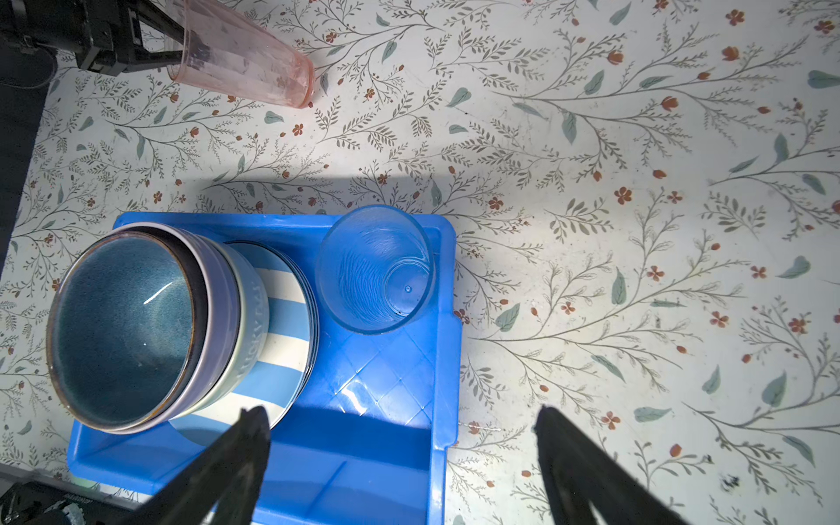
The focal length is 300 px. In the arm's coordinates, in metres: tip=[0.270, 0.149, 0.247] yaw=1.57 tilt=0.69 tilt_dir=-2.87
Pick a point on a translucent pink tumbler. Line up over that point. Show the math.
Translucent pink tumbler: pixel (234, 61)
Where the gripper would land: (440, 362)
Error right in the picture ≈ -0.199 m
Error up in the picture ≈ 0.272 m
Picture right, in the arm's axes = (cos(yaw), sin(yaw)) = (cos(1.57), sin(1.57)) = (0.001, 1.000)
Picture up, in the arm's axes = (-sin(yaw), cos(yaw)) = (-1.000, 0.001)
Move = error right × picture right + error up × picture up = -0.199 × (0.001, 1.000) + 0.272 × (-1.000, 0.001) = (-0.272, -0.199) m
Target = tip + move = (0.270, 0.149) + (-0.272, -0.199) = (-0.002, -0.050) m
Distance to move = √((-0.272)² + (-0.199)²) = 0.337 m
Lined up before the move (within 0.02 m)? 0.337 ≥ 0.02, so no
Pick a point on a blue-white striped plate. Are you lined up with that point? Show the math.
Blue-white striped plate: pixel (269, 387)
Where the gripper would land: (440, 362)
Error right in the picture ≈ -0.182 m
Error up in the picture ≈ -0.034 m
Picture right, in the arm's axes = (cos(yaw), sin(yaw)) = (cos(1.57), sin(1.57)) = (0.001, 1.000)
Picture up, in the arm's axes = (-sin(yaw), cos(yaw)) = (-1.000, 0.001)
Move = error right × picture right + error up × picture up = -0.182 × (0.001, 1.000) + (-0.034) × (-1.000, 0.001) = (0.034, -0.182) m
Target = tip + move = (0.270, 0.149) + (0.034, -0.182) = (0.304, -0.033) m
Distance to move = √(0.034² + (-0.182)²) = 0.185 m
Lined up (within 0.02 m)? 0.185 ≥ 0.02, so no
